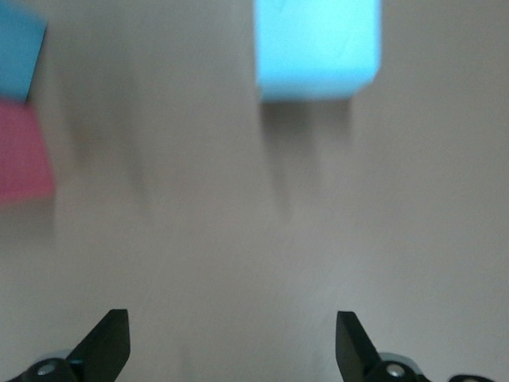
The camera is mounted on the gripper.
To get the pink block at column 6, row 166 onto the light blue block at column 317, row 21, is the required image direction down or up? Up.
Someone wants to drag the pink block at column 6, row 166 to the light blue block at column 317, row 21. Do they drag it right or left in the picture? Right.
